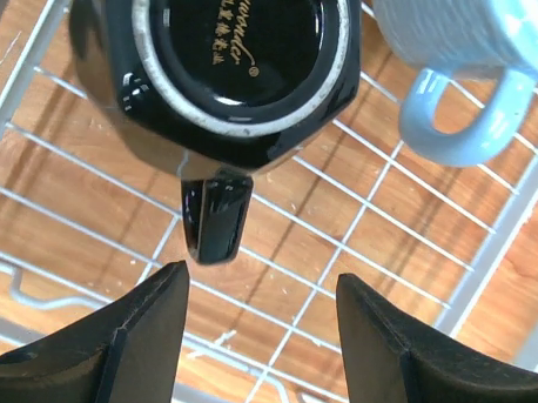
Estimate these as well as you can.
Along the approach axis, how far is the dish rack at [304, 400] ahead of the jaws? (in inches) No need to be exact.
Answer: 1
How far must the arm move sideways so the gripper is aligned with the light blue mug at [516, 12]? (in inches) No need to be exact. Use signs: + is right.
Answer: 3
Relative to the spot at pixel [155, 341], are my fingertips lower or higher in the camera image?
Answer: Higher.
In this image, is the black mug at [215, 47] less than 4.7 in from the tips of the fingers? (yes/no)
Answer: Yes.
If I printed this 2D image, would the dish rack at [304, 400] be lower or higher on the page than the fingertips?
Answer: Lower.
